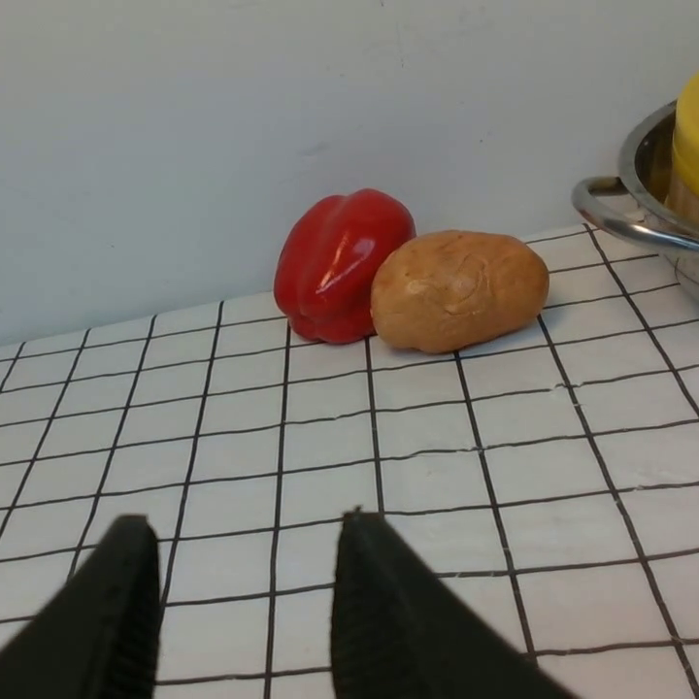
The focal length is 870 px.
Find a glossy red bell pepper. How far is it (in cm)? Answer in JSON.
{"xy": [343, 263], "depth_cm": 48.1}
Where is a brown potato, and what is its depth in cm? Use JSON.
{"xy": [459, 288], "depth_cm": 44.2}
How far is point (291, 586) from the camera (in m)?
0.357
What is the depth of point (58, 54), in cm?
52.3
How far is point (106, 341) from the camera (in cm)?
58.3
